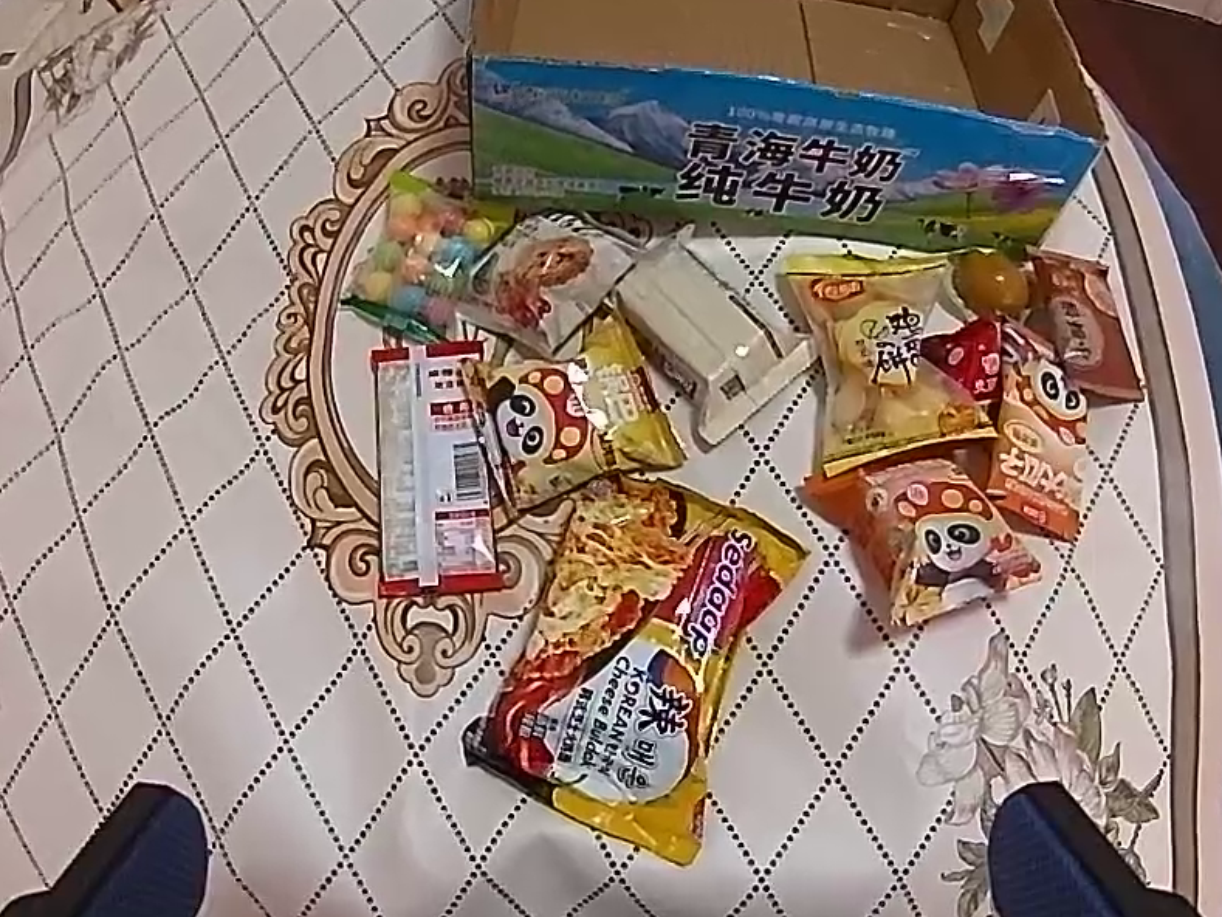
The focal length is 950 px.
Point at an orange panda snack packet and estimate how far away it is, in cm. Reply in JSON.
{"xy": [575, 419], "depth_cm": 46.7}
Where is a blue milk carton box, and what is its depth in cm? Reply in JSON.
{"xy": [705, 34], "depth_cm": 57.9}
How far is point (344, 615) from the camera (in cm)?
46.1
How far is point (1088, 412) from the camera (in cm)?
48.2
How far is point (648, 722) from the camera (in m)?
0.42
